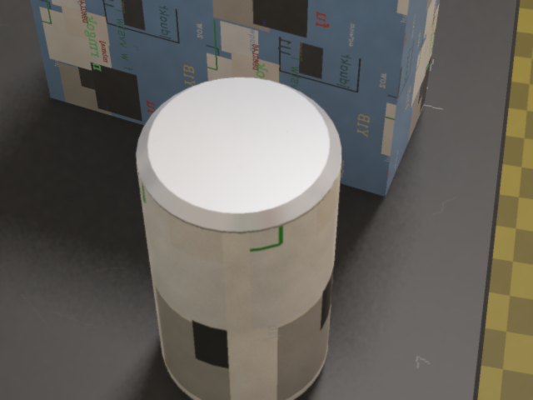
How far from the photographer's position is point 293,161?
0.37 m

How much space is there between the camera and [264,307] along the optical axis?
1.274ft

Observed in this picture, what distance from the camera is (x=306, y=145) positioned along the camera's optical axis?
1.218ft

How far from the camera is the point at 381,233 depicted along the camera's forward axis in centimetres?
50.3

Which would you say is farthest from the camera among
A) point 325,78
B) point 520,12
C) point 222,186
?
point 520,12

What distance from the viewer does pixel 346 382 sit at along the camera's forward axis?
1.497 feet

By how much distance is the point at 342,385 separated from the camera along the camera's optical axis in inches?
17.94

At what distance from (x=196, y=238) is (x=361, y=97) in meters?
0.14

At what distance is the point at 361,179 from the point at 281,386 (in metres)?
0.12

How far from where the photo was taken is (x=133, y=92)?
526 mm

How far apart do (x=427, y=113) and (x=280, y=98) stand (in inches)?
7.00

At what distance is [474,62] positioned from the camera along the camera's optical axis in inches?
22.38

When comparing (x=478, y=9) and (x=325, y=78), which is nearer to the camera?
(x=325, y=78)

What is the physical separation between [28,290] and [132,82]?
0.344 feet

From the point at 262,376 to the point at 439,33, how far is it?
23.3cm

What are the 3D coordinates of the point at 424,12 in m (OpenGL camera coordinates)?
(0.063, 0.075, -0.469)

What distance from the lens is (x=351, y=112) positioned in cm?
48.3

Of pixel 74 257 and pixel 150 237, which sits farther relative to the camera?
pixel 74 257

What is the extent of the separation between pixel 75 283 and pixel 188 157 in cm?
13.9

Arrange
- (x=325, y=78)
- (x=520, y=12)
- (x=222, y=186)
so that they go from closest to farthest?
(x=222, y=186), (x=325, y=78), (x=520, y=12)

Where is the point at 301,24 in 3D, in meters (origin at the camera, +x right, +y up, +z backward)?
(0.014, 0.068, -0.456)

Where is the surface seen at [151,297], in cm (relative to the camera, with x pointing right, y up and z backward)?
(-4.8, -4.0, -48.2)
